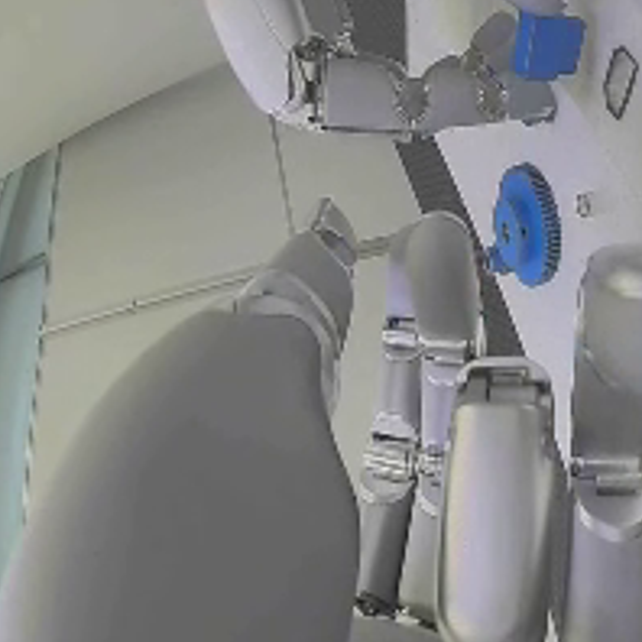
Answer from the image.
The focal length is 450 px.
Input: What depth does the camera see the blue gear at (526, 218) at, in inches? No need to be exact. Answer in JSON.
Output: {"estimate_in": 9}
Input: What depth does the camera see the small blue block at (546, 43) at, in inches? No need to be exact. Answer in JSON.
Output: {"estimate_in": 6}
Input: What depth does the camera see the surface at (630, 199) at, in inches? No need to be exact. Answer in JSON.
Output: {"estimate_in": 6}
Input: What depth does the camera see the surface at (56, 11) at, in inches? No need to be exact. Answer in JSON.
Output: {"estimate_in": 41}
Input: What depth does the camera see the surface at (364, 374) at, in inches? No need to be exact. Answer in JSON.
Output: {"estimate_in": 40}
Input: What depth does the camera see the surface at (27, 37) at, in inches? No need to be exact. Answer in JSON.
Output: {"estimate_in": 42}
